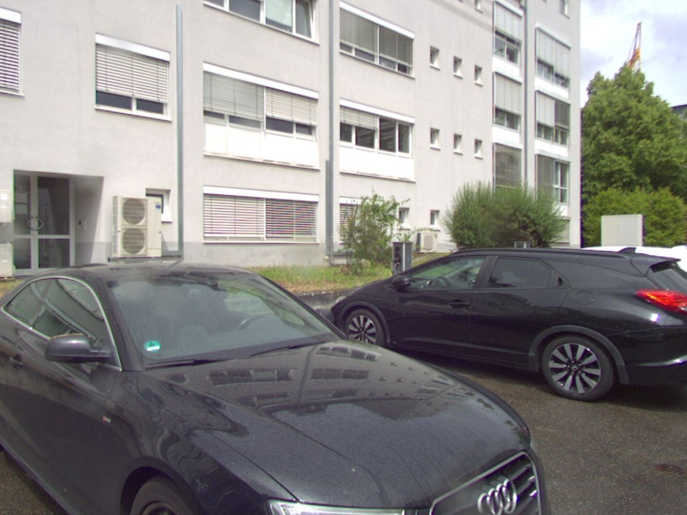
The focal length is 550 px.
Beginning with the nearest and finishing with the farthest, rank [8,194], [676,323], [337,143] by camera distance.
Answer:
[676,323] → [8,194] → [337,143]

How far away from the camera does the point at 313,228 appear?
667 inches

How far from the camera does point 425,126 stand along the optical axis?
69.6 feet

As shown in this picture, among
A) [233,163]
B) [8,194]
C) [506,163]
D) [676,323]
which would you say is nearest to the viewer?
[676,323]

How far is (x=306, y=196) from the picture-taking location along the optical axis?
1642cm

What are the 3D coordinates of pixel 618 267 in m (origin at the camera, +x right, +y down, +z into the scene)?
(2.66, 0.10, 5.80)

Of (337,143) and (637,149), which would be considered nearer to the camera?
(337,143)

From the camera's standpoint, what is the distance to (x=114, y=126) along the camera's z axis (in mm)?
11726

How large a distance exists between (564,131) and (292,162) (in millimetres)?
20626

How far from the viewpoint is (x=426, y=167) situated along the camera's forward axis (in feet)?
69.7

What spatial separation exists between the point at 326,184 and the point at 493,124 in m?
11.5

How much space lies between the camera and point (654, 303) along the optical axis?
5370 millimetres

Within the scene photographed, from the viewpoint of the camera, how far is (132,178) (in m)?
12.0

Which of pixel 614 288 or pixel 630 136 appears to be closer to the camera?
pixel 614 288

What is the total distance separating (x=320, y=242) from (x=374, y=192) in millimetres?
3090

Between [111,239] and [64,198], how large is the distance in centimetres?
266

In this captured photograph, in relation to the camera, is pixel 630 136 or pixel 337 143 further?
pixel 630 136

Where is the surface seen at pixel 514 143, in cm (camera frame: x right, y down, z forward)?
(773, -510, 2648)

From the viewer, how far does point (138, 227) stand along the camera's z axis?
1157cm

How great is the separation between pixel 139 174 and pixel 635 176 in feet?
116

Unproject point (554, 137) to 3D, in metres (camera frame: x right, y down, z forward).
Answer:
(10.82, -6.09, 30.22)

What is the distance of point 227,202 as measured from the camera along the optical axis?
14273 mm

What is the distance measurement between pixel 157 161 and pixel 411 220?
34.6ft
